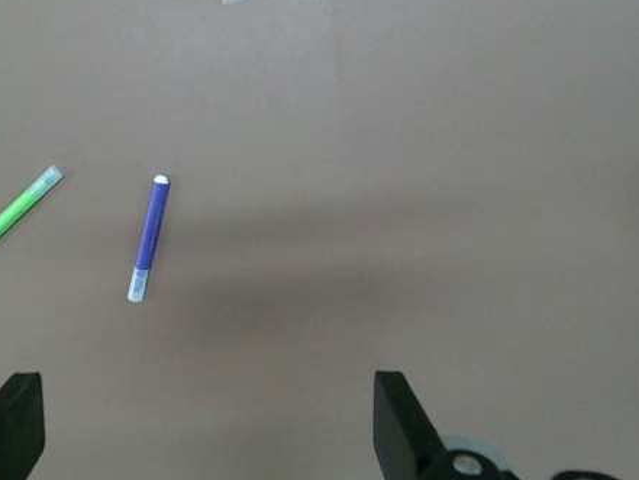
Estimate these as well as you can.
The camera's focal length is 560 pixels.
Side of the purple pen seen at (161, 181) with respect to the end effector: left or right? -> left
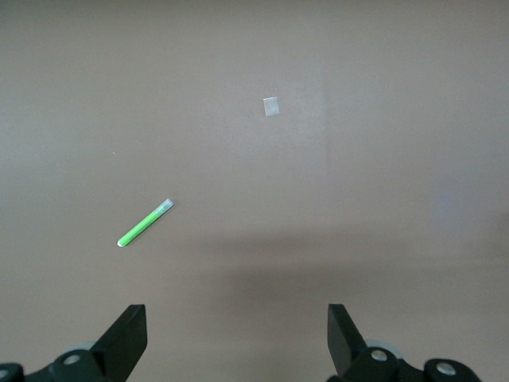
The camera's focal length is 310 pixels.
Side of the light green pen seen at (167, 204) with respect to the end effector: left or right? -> left
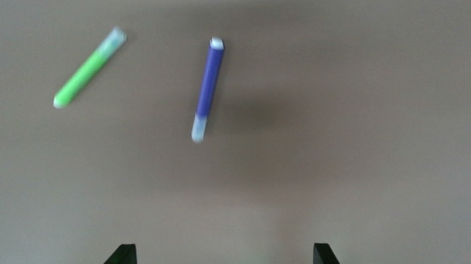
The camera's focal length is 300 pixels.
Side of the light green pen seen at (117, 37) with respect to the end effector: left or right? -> left
